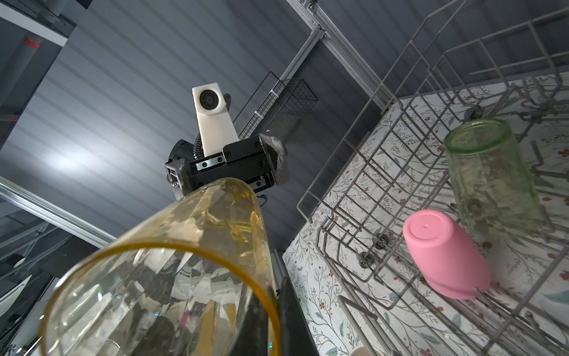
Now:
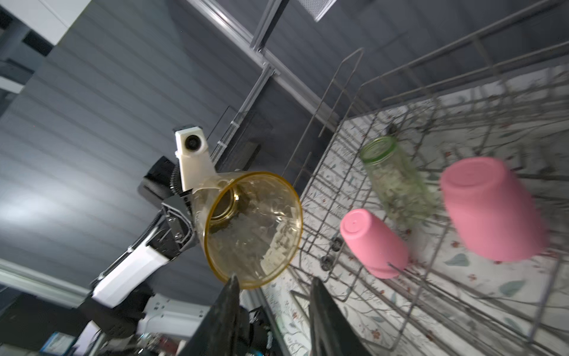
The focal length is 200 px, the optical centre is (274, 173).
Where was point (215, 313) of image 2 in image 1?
on the gripper
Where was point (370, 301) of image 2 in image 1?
[421, 316]
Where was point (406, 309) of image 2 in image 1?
[477, 339]
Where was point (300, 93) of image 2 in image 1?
[352, 62]
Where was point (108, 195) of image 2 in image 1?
[146, 157]
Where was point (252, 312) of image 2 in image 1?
[276, 292]
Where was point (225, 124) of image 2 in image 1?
[264, 92]
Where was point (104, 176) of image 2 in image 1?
[142, 136]
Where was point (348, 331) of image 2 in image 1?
on the gripper
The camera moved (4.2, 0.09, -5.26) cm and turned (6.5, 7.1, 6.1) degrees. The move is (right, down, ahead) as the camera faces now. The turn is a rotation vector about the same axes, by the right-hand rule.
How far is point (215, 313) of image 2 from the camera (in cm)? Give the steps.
Match in image 1: it moves with the camera, so can't triangulate
Depth ≈ 7.0 cm
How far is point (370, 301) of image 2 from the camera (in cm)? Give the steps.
Match in image 1: (421, 316)
Lens distortion: small, but non-square pixels can throw off triangulation
Depth ≈ 39.3 cm
